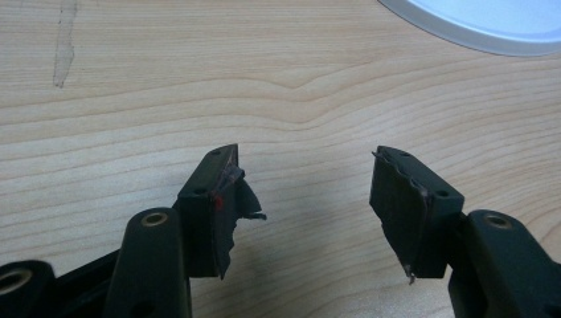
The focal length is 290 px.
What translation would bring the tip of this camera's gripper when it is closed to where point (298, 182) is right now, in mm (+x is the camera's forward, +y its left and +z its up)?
(26, 1, -9)

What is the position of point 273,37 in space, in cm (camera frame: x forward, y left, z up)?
(18.5, 0.5, 7.9)

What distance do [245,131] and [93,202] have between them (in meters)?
0.074

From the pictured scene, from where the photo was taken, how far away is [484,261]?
2.29 inches

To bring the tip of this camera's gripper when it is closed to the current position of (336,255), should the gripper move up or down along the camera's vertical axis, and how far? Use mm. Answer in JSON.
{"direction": "down", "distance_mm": 39}

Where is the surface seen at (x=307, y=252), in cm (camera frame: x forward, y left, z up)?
(12.2, -1.1, -4.0)

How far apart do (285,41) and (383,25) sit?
77 millimetres

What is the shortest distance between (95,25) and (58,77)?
4.3 cm

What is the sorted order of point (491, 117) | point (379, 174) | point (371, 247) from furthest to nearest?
point (491, 117) → point (371, 247) → point (379, 174)

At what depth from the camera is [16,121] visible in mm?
135

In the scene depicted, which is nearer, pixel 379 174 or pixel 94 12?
pixel 379 174

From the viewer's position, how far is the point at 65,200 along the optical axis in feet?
0.394

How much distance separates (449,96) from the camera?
0.589ft

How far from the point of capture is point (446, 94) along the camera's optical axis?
180 mm

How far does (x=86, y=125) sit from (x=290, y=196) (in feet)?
0.343

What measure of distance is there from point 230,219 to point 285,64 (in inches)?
4.64

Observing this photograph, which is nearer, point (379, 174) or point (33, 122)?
point (379, 174)

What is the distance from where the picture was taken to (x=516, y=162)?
0.160 meters

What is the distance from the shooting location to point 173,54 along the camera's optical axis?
6.60 inches

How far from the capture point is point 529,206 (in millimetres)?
147

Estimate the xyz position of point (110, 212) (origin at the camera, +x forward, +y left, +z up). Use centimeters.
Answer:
(12.0, 7.2, -2.2)

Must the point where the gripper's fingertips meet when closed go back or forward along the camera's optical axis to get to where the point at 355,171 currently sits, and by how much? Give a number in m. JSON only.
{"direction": "forward", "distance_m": 0.033}

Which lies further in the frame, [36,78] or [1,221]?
[36,78]

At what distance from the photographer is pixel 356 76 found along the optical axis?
6.99 inches

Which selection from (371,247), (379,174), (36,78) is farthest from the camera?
(36,78)

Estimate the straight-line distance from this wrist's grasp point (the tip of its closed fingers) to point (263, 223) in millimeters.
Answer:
34

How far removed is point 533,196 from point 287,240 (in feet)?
0.439
